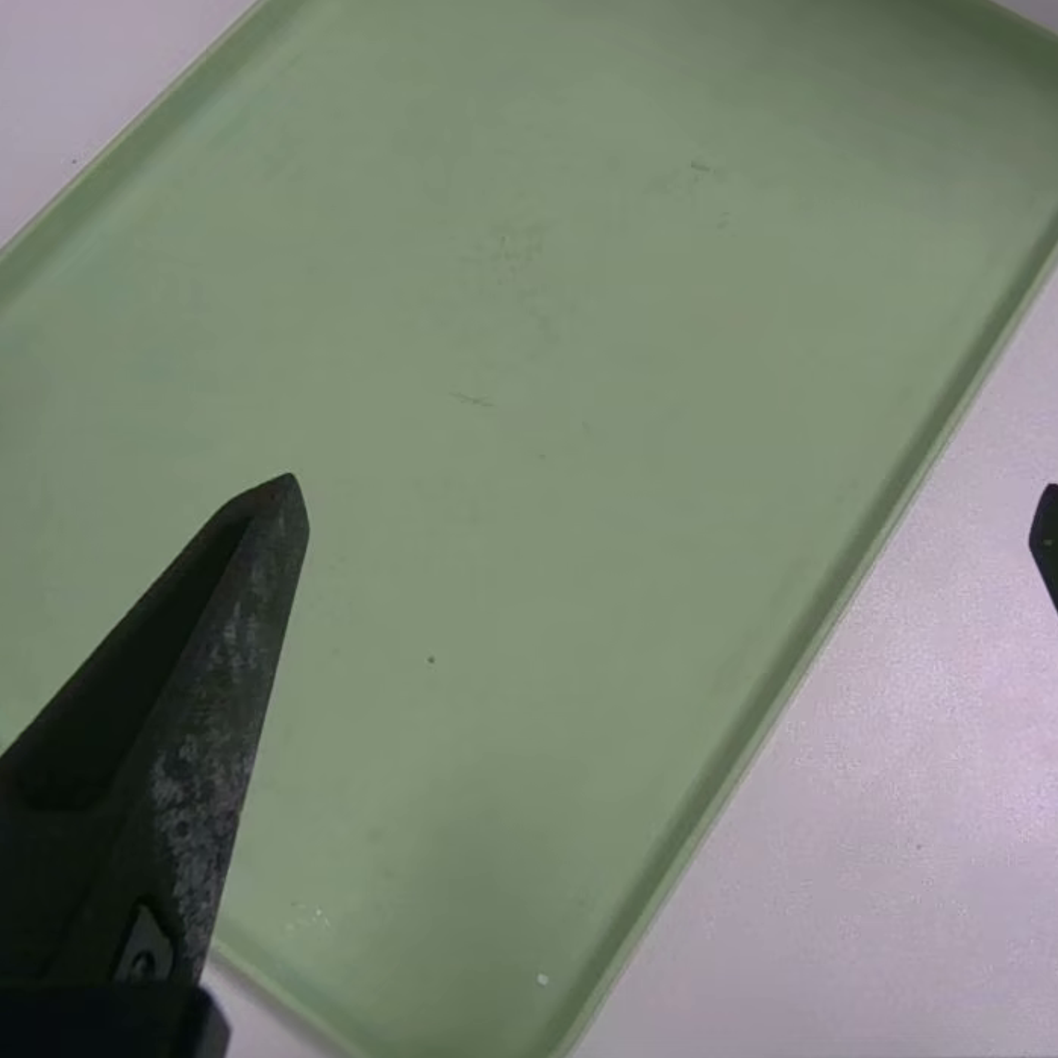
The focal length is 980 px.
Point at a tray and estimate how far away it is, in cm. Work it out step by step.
Pixel: (534, 299)
Opposite edges: (89, 166), (832, 626)
Size in pixels = √((832 - 89)² + (626 - 166)²) = 874 px
True size ≈ 27.1 cm
Depth = focal length × true size / size in pixels = 980 × 27.1 / 874 = 30.4 cm
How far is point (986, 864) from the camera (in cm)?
25.9
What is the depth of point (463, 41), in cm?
33.7
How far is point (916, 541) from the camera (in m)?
0.29
